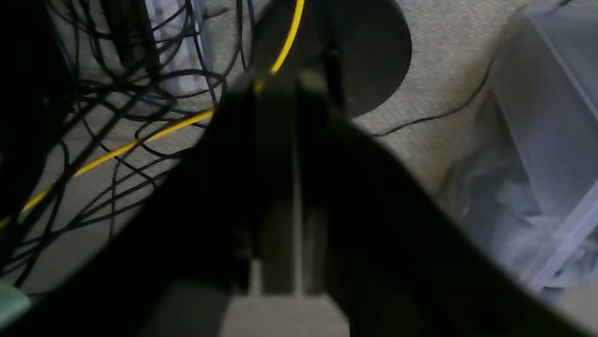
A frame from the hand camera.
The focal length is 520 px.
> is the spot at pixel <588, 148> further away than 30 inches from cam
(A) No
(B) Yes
(A)
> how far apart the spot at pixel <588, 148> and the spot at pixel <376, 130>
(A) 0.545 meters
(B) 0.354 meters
(B)
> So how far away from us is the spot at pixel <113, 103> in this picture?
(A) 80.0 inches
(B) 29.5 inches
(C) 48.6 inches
(B)
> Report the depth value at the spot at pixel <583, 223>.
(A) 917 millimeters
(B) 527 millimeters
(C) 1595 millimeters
(B)
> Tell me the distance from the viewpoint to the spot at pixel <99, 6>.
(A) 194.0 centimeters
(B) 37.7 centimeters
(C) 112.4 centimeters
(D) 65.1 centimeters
(D)
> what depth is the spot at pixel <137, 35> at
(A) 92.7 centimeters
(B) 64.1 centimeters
(B)
